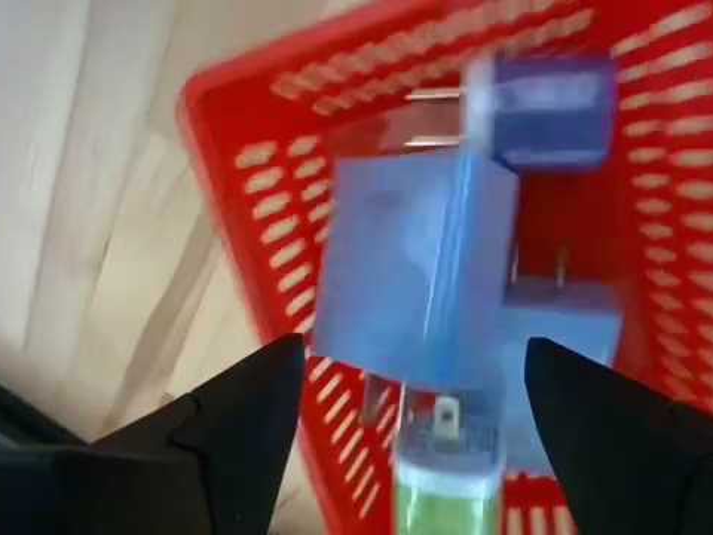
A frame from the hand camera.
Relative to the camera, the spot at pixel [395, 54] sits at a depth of 114 mm.
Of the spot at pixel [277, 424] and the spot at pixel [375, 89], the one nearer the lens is the spot at pixel [277, 424].
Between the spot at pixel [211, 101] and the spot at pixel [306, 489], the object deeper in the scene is the spot at pixel [306, 489].
